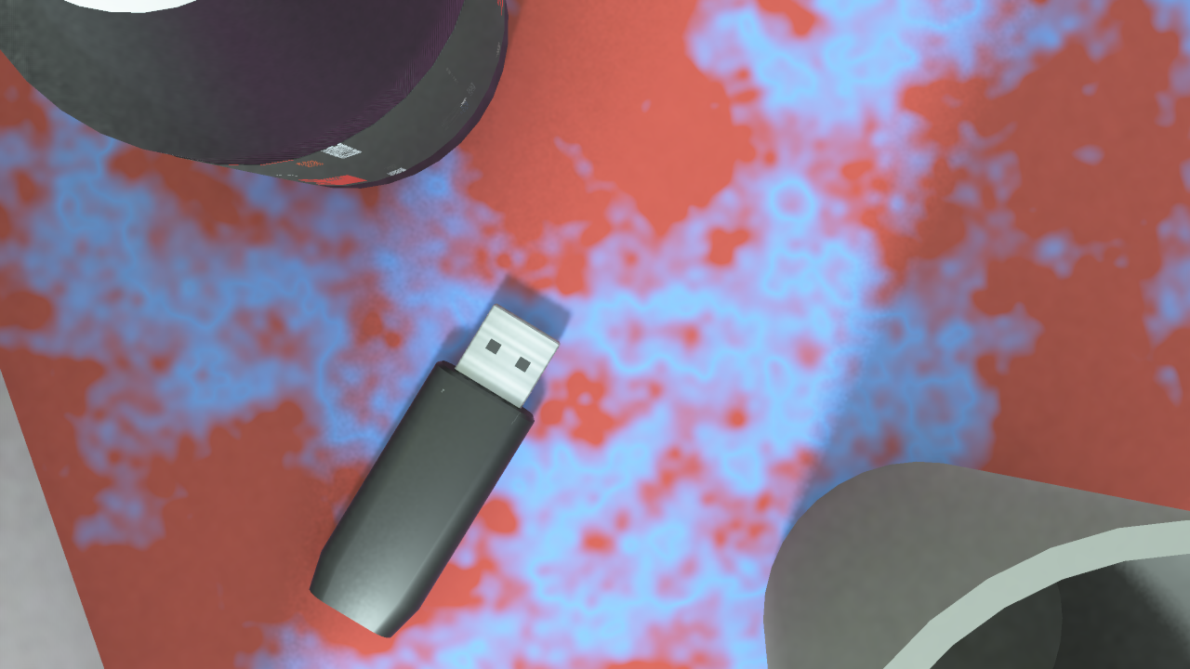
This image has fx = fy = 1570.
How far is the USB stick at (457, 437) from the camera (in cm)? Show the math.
Real size ~ 5.3 cm
Endpoints: (348, 616), (528, 322)
Apparent size = sqrt((528 - 348)**2 + (616 - 322)**2) = 345 px
Distance from the camera = focal length * real size / apparent size = 1570 * 5.3 / 345 = 24.1 cm
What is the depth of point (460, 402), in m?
0.240
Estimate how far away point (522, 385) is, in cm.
24.2
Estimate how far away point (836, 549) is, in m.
0.203
